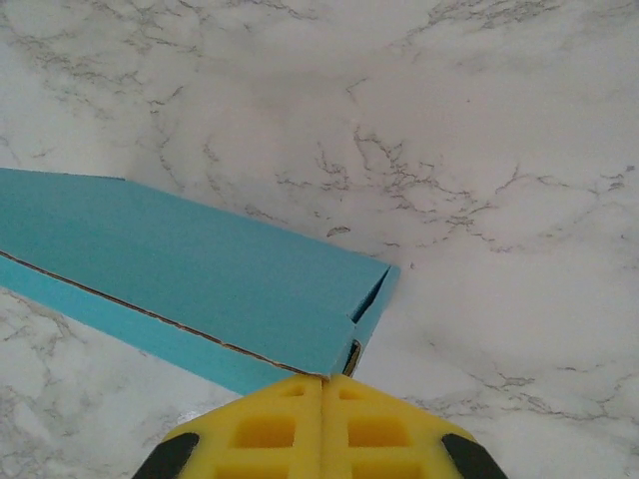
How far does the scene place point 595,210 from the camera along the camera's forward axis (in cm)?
20.5

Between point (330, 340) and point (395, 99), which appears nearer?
point (330, 340)

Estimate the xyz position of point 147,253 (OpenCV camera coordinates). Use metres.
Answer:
(-0.063, 0.004, 0.144)

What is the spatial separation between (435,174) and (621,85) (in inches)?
4.03

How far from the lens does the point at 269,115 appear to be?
252 millimetres

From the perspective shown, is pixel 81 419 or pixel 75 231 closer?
pixel 75 231

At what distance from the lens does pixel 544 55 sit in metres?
0.212

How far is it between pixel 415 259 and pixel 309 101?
11.8 cm

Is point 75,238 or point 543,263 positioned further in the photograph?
point 543,263

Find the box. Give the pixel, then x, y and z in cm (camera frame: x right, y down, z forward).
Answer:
(190, 269), at (-4.6, 1.0, 13.9)

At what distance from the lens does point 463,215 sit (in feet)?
0.729

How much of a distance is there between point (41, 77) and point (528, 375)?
394mm

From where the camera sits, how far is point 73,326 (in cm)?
29.0

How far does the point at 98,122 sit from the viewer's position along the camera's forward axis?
0.286 metres

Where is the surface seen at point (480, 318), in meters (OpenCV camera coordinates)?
(0.091, 0.043, 0.220)

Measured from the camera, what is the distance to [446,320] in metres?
0.224

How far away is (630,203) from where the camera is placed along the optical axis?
0.661ft

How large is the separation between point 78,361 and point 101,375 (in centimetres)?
2.3
